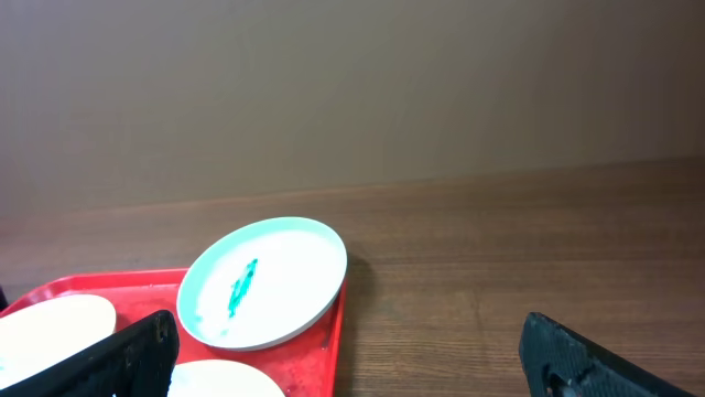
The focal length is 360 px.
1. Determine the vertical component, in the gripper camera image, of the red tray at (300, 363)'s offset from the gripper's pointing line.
18.7 cm down
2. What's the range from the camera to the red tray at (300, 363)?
30.7 cm
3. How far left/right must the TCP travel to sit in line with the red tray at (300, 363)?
4.3 cm to the left
